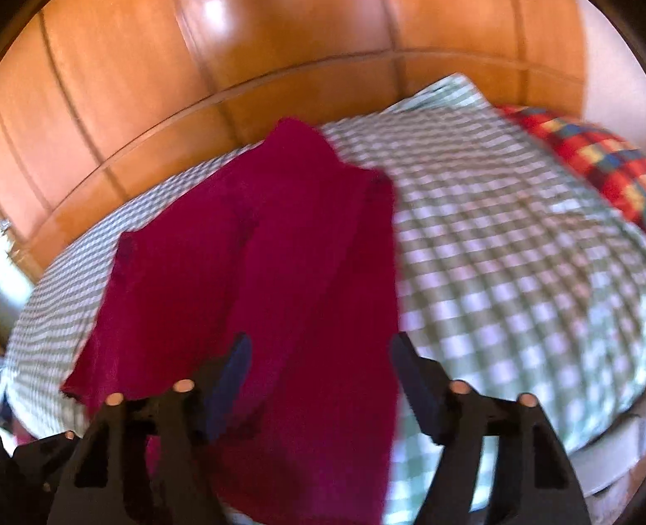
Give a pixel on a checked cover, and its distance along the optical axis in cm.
<506, 244>, 20.0 centimeters
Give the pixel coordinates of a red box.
I can't tell, because I don't see any red box.
